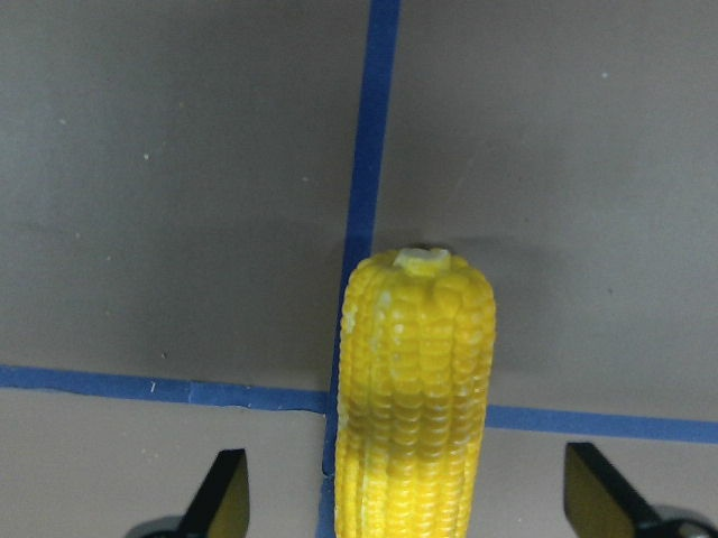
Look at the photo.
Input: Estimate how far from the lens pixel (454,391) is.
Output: roughly 153 millimetres
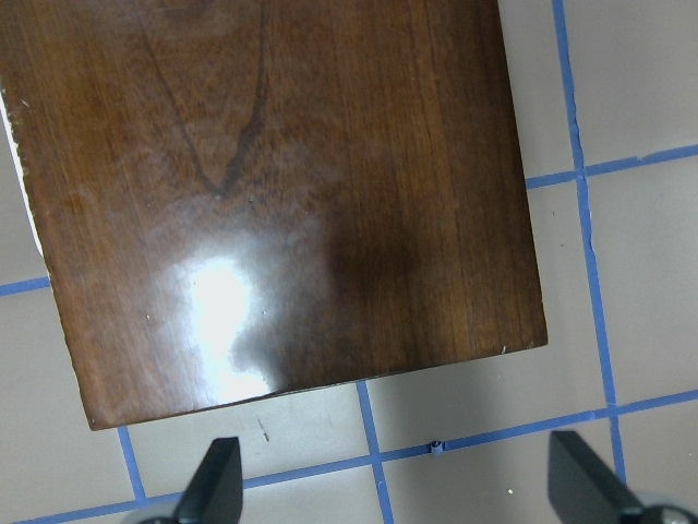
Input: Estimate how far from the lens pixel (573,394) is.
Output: roughly 507 millimetres
